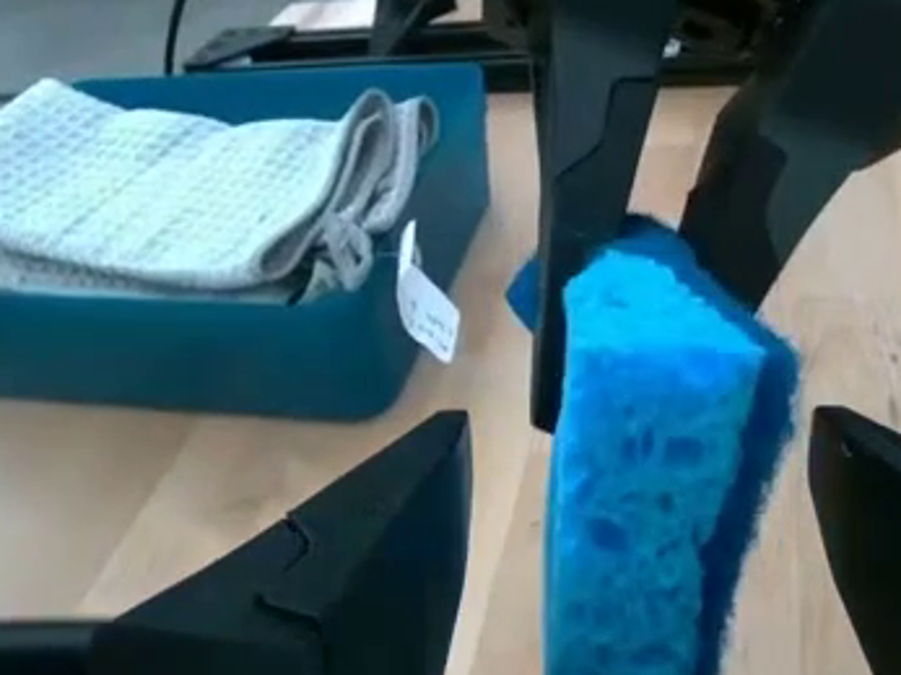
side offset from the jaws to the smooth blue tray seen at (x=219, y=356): left 5.3 in
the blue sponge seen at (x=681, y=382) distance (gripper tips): 1.5 in
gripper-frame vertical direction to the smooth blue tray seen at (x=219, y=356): down
